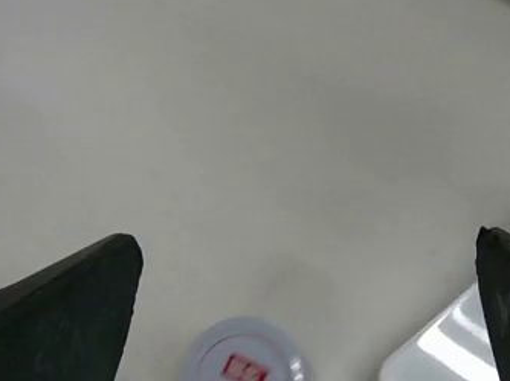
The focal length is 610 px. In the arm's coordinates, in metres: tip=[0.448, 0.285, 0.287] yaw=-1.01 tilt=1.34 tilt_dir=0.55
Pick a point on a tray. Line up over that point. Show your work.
Tray: at (446, 352)
Where the gripper would land: (322, 380)
Error right in the picture ≈ 0.076 m
Error up in the picture ≈ 0.015 m
Picture right, in the arm's axes = (cos(yaw), sin(yaw)) = (cos(-1.01), sin(-1.01)) = (0.532, -0.847)
Picture up, in the arm's axes = (-sin(yaw), cos(yaw)) = (0.847, 0.532)
Move = error right × picture right + error up × picture up = 0.076 × (0.532, -0.847) + 0.015 × (0.847, 0.532) = (0.053, -0.056) m
Goal = tip + move = (0.448, 0.285) + (0.053, -0.056) = (0.501, 0.229) m
Length of the move = √(0.053² + (-0.056)²) = 0.077 m
Already lined up (within 0.02 m)? 0.077 ≥ 0.02, so no
